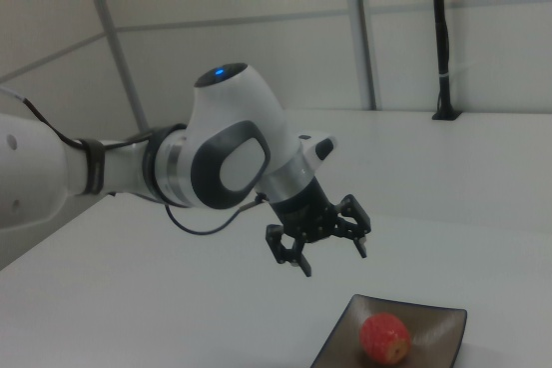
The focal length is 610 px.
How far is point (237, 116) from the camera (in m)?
0.71
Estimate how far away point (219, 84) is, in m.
0.70
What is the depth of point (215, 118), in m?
0.69
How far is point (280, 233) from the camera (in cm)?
88.5
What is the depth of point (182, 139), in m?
0.71
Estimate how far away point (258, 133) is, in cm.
71.8
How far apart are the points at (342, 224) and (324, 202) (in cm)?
5.7
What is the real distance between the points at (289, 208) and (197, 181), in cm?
16.9
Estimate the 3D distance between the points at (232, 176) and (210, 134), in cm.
5.3
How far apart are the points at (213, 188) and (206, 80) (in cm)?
13.1
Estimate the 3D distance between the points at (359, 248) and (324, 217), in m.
0.08
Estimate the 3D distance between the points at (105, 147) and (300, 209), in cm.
25.9
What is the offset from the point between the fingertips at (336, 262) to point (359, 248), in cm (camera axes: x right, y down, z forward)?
3.3, -2.2, -3.3
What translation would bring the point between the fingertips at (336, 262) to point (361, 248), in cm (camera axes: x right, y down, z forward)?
3.6, -2.2, -3.3
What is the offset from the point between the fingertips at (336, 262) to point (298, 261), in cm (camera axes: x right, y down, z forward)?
-5.8, -0.2, -1.7
